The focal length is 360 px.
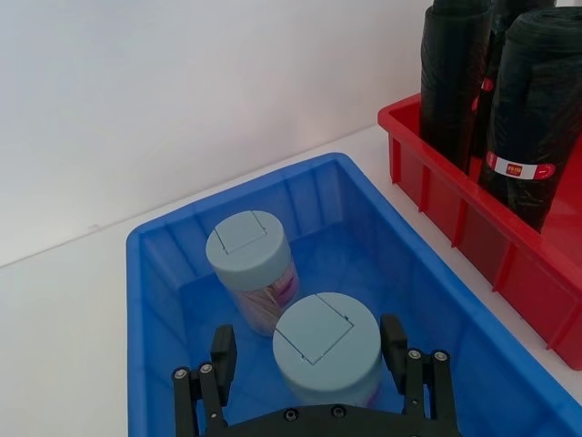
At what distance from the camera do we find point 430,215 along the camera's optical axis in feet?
1.01

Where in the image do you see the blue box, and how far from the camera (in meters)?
(156, 299), 0.236 meters

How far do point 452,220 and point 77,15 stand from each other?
0.33 m

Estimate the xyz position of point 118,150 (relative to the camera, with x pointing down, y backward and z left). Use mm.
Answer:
(-60, -343, 168)

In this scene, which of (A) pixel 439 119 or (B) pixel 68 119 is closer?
(A) pixel 439 119

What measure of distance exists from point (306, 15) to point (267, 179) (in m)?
0.17

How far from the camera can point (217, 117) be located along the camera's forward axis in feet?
1.19

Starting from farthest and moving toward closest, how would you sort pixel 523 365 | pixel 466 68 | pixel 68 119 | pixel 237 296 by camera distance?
pixel 68 119, pixel 466 68, pixel 237 296, pixel 523 365

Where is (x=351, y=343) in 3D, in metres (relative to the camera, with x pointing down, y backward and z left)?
(0.056, -0.154, -0.025)

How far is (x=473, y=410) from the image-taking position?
0.644 feet

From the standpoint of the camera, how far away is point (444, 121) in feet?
0.88

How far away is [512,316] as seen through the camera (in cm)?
23.9

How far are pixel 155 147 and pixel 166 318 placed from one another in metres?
0.18

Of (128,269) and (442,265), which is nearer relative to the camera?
(442,265)

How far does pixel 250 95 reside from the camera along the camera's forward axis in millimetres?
360

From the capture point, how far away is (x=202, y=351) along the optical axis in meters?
0.25

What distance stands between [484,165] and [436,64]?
0.255 ft

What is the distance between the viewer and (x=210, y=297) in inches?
11.32
